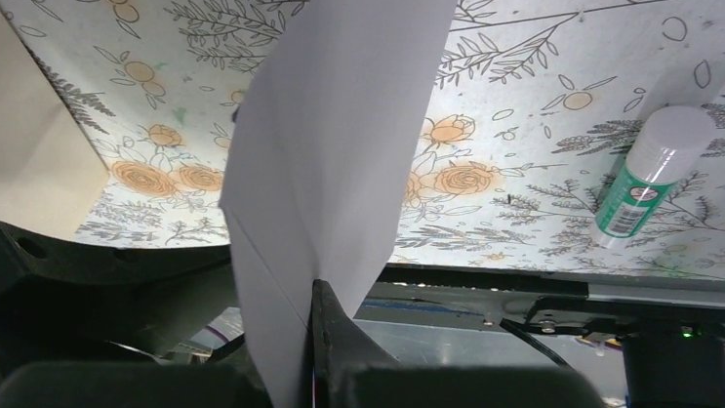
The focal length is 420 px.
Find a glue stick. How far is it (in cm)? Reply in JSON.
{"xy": [677, 133], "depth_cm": 14.4}
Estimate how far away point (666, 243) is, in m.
0.235
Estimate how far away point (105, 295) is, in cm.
12.0
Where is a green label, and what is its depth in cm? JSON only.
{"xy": [634, 198], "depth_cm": 17.2}
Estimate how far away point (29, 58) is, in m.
0.175
